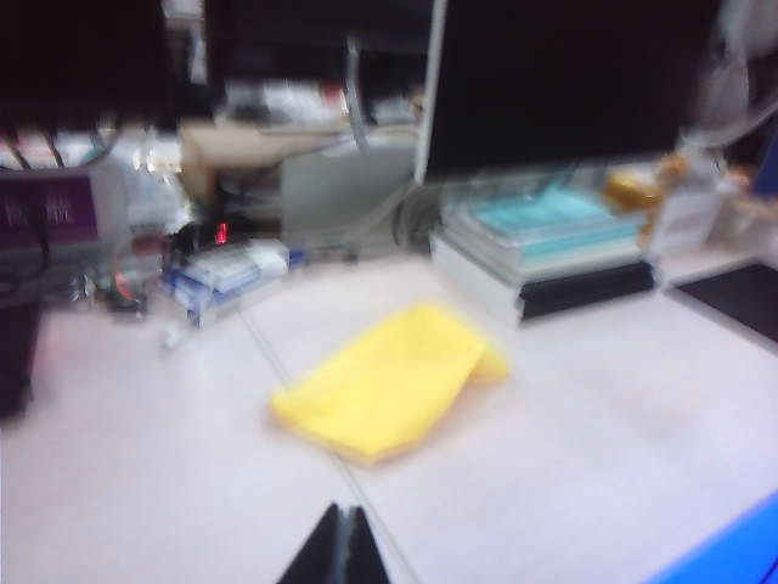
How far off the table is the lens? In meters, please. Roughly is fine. 0.37 meters.
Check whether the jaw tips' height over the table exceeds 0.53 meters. No.
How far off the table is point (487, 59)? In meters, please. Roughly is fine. 0.31 meters.
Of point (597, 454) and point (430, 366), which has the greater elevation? Point (430, 366).
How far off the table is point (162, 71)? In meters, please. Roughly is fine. 0.28 meters.
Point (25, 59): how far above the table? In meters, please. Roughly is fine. 0.29 meters.
